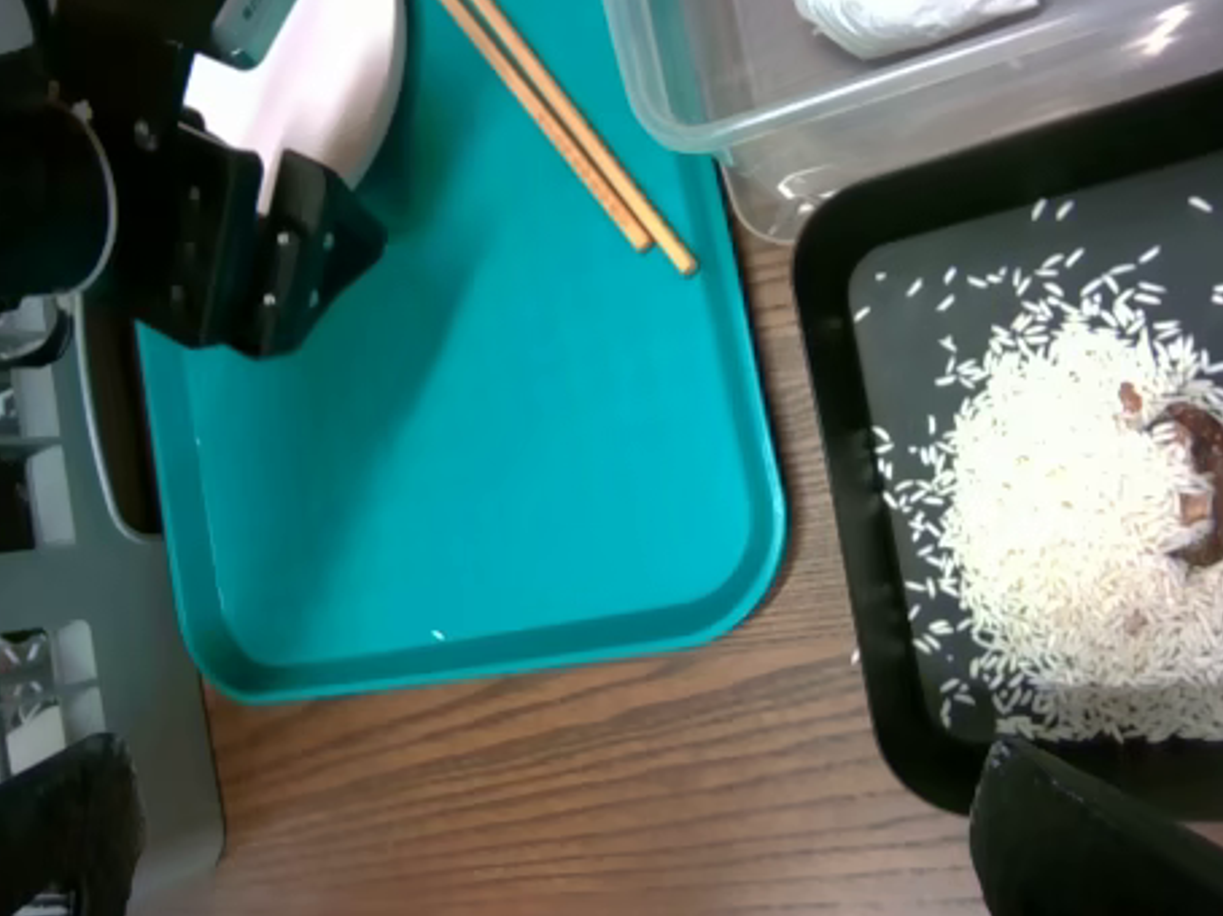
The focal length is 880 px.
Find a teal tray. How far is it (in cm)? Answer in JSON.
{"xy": [472, 486], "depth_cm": 36.8}
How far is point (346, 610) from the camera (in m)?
0.402
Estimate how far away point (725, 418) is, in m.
0.317
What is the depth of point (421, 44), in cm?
37.8
